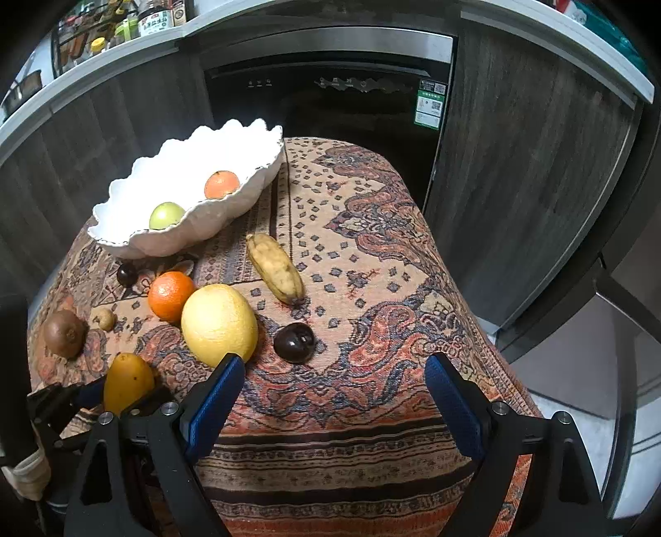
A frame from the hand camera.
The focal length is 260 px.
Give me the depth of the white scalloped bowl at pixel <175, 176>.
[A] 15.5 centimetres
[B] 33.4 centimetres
B
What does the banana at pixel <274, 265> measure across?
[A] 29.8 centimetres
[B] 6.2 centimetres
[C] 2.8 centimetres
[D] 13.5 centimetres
C
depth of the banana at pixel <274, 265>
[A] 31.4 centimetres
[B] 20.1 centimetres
B
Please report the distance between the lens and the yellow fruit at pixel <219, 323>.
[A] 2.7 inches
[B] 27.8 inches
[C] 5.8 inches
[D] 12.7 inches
C
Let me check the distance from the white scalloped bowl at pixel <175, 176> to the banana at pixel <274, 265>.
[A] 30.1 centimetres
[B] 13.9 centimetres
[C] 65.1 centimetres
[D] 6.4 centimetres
A
